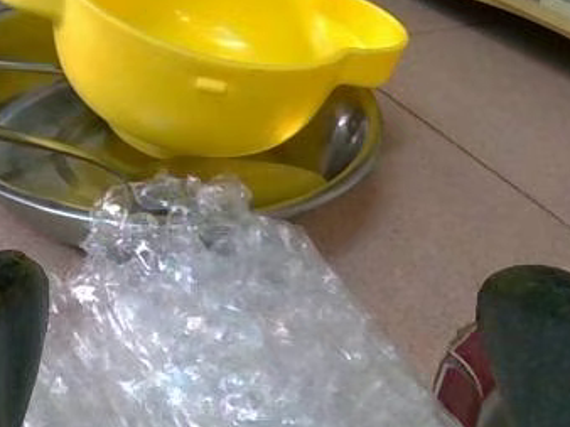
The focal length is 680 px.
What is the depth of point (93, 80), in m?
0.219
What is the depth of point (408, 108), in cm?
31.5
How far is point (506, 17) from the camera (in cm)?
41.1
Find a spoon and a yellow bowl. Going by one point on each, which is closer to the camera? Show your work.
Spoon: pixel (274, 183), depth ≈ 23.8 cm
Yellow bowl: pixel (198, 86), depth ≈ 20.4 cm
Comparison: 20.4 < 23.8
Closer: yellow bowl
